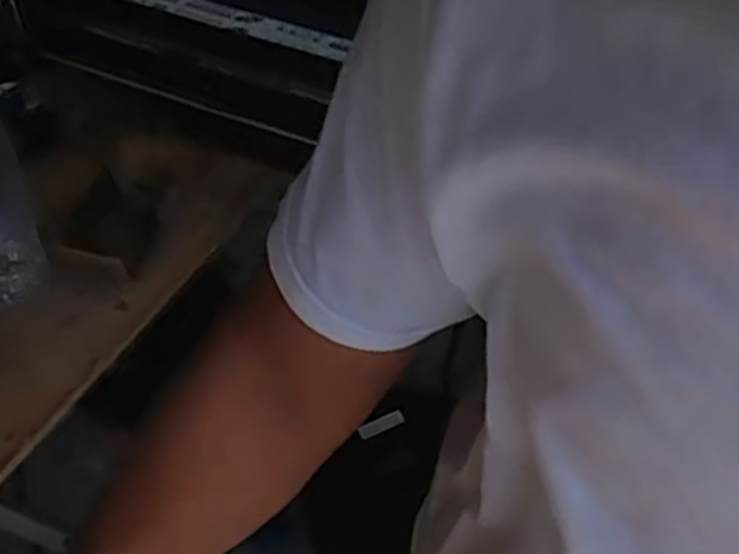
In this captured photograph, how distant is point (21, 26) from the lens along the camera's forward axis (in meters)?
0.996

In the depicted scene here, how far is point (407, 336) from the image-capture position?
0.347 metres

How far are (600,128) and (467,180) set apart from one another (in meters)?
0.047

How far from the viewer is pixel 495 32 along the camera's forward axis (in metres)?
0.227

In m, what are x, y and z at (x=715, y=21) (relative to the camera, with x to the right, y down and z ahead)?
(0.078, -0.057, 0.188)

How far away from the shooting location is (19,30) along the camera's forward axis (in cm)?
99.8

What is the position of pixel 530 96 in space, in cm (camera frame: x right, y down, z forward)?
(4.3, -4.7, 22.2)

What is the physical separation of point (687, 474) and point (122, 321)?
0.744 m

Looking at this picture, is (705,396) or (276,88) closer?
(705,396)

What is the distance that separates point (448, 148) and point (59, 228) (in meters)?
0.751

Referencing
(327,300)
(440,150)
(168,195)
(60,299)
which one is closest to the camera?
(440,150)

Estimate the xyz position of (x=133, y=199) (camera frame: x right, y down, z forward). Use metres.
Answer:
(-0.266, -0.086, 0.966)

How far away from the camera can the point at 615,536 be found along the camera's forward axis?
0.261m

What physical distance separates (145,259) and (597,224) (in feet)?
2.533

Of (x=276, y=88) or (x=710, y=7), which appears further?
(x=276, y=88)

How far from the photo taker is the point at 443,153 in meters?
0.240

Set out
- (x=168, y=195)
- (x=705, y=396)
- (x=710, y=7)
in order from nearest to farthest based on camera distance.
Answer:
(x=710, y=7)
(x=705, y=396)
(x=168, y=195)

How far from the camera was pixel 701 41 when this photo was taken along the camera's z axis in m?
0.191

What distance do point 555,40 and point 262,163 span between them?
31.38 inches

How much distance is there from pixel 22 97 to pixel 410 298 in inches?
31.81

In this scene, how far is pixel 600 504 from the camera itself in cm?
25.8

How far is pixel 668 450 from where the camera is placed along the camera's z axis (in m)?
0.229

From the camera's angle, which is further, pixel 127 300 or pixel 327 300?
pixel 127 300
